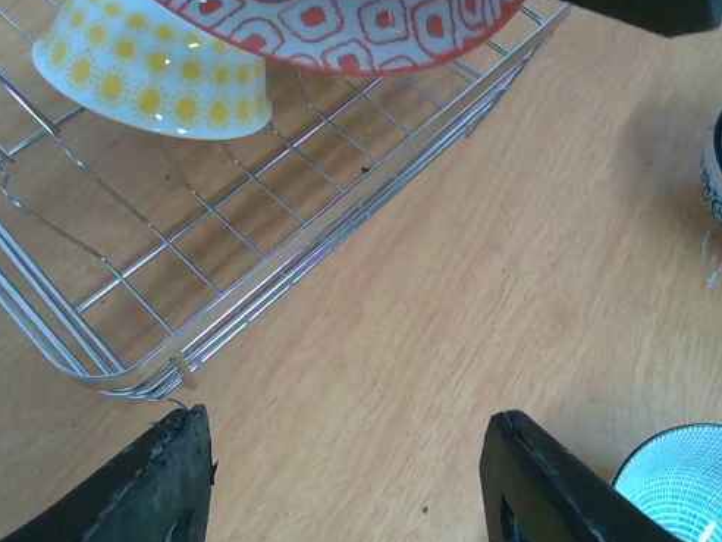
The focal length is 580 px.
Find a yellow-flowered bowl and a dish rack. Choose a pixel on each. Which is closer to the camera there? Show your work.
Yellow-flowered bowl: at (118, 52), depth ≈ 24.9 cm
Dish rack: at (131, 248), depth ≈ 33.0 cm
Compare the depths: 24.9 < 33.0
Closer to the camera: yellow-flowered bowl
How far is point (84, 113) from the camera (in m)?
0.376
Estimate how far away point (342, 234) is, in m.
0.337
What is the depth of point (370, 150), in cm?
37.4
